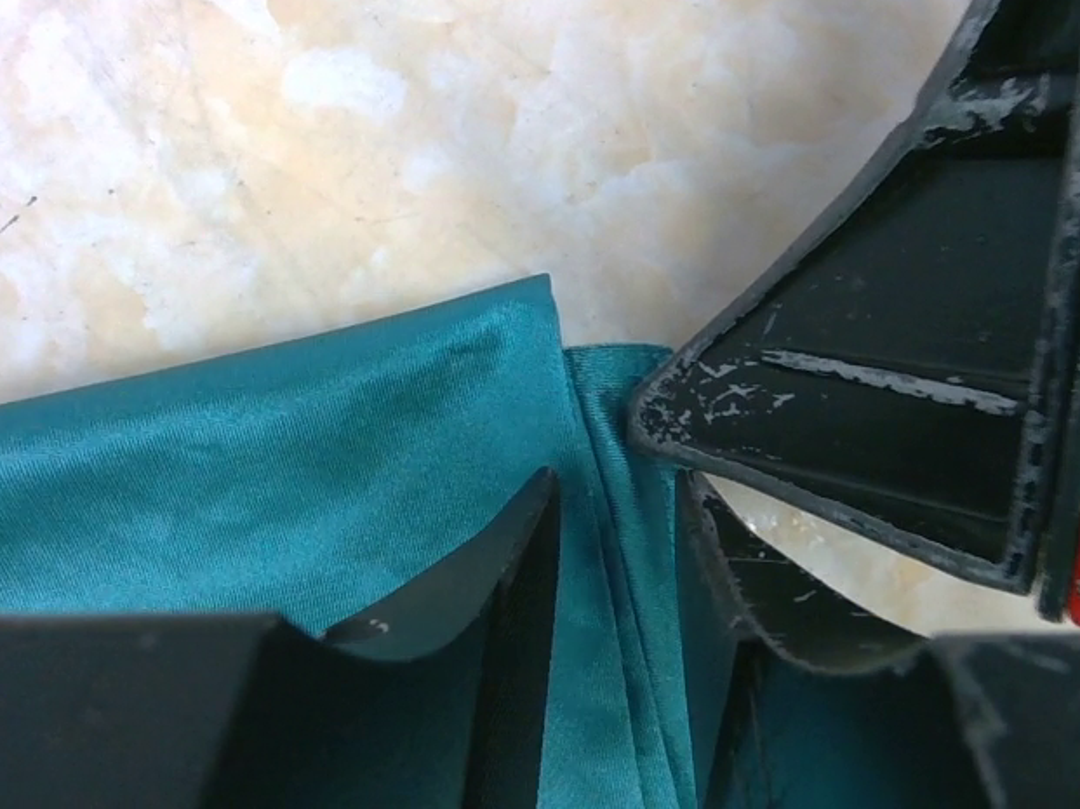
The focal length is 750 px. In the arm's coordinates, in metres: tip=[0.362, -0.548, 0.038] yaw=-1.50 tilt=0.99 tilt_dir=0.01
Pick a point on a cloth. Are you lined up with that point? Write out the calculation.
Cloth: at (260, 479)
Spot straight below the gripper: (612, 488)
Gap right in the image ≈ -0.071 m
Gap up in the image ≈ 0.002 m
Image right, in the arm's axes = (cos(yaw), sin(yaw)) = (cos(-1.50), sin(-1.50)) = (0.071, -0.997)
Image up, in the arm's axes = (-sin(yaw), cos(yaw)) = (0.997, 0.071)
Move = gap right × image right + gap up × image up = -0.071 × (0.071, -0.997) + 0.002 × (0.997, 0.071) = (-0.003, 0.071) m
New position = tip + move = (0.362, -0.548) + (-0.003, 0.071) = (0.359, -0.477) m
Length of the move = √((-0.003)² + 0.071²) = 0.071 m
Lined up (within 0.02 m)? 0.071 ≥ 0.02, so no
